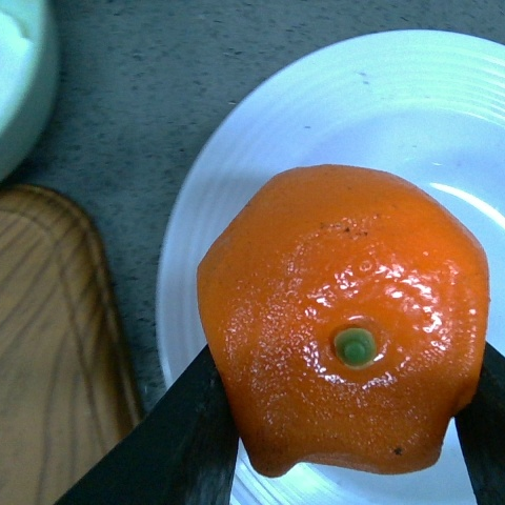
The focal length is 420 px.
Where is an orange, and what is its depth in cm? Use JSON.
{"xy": [349, 316], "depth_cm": 7.5}
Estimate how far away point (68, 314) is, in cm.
16.3
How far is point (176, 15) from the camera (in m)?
0.198
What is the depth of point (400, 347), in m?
0.076
